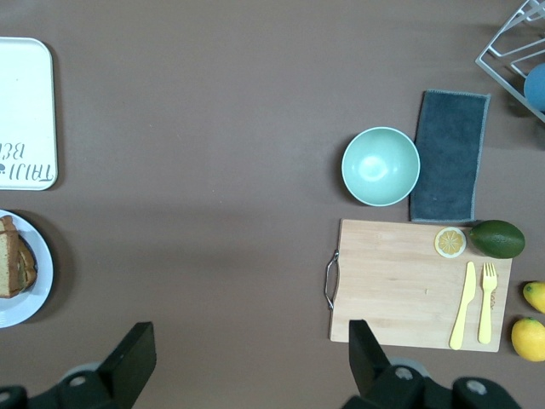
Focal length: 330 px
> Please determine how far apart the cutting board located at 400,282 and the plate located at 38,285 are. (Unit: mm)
669
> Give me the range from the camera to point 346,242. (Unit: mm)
611
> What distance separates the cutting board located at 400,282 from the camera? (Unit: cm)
61.8
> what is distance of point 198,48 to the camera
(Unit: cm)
58.4
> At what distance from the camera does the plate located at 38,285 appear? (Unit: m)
0.597
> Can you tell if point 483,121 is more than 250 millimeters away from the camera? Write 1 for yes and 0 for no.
1
